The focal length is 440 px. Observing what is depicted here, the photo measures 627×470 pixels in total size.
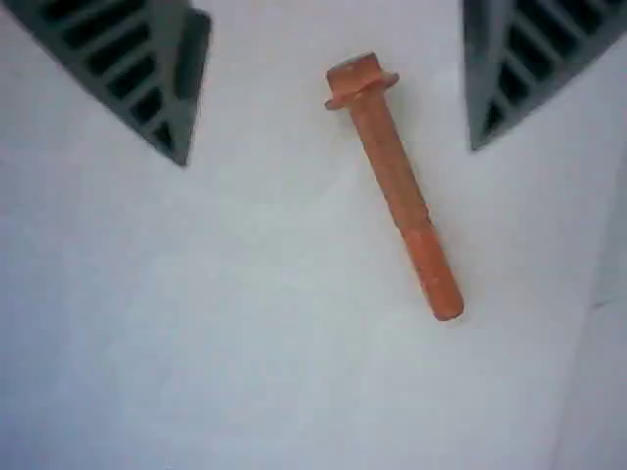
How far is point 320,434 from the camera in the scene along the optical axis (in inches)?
9.34

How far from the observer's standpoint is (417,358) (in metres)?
0.242

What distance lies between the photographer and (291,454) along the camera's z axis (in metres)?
0.236

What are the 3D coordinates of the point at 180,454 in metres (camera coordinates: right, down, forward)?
(-0.065, 0.119, 0.237)

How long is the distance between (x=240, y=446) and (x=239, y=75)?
0.681 feet

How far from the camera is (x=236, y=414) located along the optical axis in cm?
23.9

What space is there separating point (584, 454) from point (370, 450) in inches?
4.42

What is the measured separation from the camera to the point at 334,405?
0.239 m

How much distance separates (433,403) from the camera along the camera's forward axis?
23.8 centimetres

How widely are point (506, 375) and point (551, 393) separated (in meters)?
0.025

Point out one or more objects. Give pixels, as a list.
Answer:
- white sheet [197, 343]
- bolt [394, 187]

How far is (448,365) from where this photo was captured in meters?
0.241

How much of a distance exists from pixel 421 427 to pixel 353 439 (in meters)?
0.037

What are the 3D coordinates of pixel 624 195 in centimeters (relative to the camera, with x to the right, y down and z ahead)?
(18.0, -1.9, 25.0)

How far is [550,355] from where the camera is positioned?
241 mm
